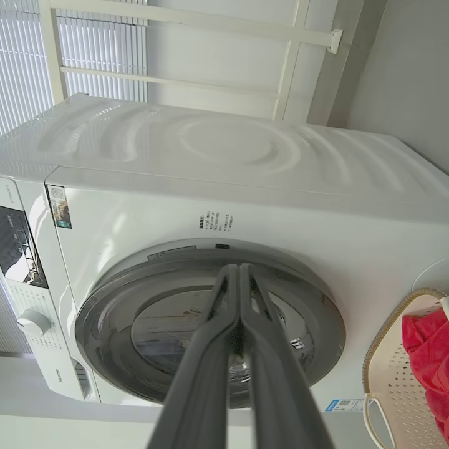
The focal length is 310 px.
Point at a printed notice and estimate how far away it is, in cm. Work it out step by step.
Location: (214, 220)
Edge pixels: (199, 219), (232, 223)
Size in pixels = √((232 - 199)² + (223 - 219)²) = 33 px
Physical size ≈ 4.6 cm
Distance = focal length · physical size / size in pixels = 310 · 4.6 / 33 = 43.2 cm
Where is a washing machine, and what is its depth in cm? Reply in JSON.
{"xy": [131, 195], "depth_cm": 41.1}
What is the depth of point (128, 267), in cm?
45.8
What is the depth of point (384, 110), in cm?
88.5
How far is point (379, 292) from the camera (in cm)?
53.0
